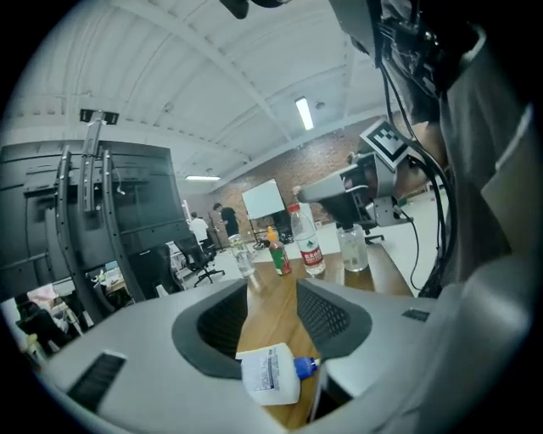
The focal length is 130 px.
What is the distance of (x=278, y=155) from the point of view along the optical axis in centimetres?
450.9

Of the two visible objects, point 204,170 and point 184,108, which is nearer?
point 184,108

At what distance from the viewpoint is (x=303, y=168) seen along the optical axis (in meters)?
4.209

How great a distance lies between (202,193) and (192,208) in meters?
0.914

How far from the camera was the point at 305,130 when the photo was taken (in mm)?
3900

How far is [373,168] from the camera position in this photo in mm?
164

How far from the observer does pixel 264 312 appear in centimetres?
30.6

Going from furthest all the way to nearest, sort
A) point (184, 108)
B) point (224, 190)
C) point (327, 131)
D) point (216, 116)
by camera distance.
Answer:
1. point (224, 190)
2. point (327, 131)
3. point (216, 116)
4. point (184, 108)

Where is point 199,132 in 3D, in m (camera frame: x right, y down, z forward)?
(-1.730, -1.982, 2.537)

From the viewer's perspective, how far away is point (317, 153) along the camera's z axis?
12.976ft

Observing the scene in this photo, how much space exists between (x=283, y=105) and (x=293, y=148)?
1799 mm

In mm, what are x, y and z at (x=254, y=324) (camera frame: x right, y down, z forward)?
(-43, 283, 270)

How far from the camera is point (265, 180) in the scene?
481.8 centimetres

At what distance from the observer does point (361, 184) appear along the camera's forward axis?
0.188m

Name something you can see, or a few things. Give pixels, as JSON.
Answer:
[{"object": "bottle", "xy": [270, 378]}]

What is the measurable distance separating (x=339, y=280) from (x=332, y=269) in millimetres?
68

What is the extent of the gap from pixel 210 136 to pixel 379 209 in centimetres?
383.0
